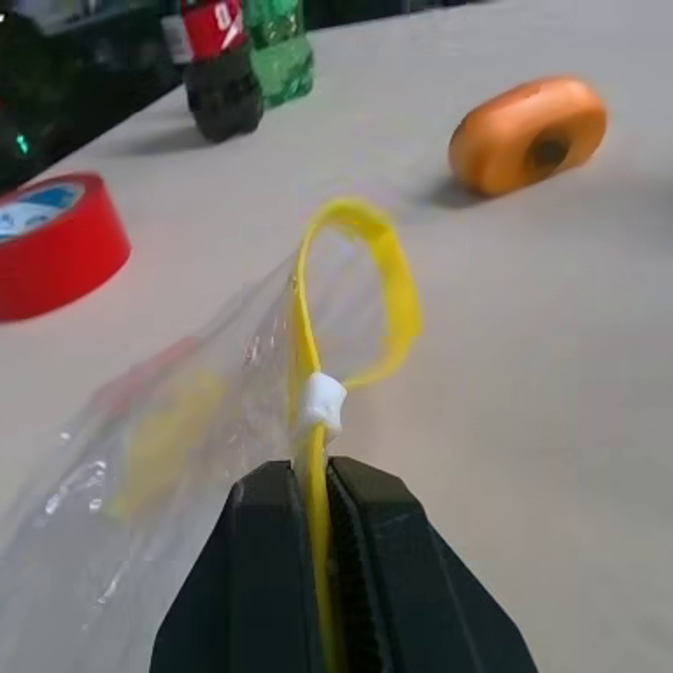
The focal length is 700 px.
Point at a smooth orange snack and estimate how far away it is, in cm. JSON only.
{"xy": [540, 130], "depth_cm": 31.6}
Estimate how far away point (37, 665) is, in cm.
19.5
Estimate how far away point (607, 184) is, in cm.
31.5
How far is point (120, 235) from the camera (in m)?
0.418
